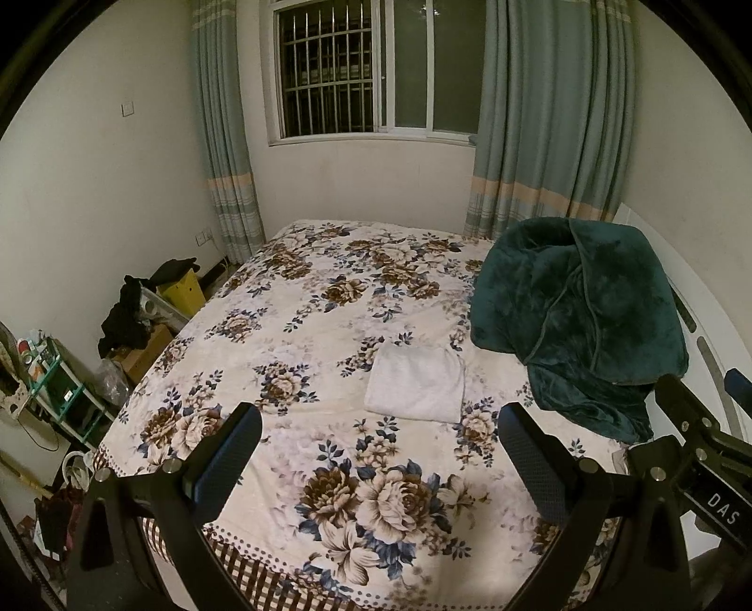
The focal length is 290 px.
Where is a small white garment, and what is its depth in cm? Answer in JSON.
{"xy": [416, 383], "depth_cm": 79.8}
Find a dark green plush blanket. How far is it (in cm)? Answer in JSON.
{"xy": [578, 320], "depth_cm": 79.2}
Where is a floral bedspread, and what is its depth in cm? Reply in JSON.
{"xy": [329, 301], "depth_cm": 105.5}
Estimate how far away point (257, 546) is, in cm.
43.7
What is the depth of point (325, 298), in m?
1.06
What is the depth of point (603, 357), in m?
0.68
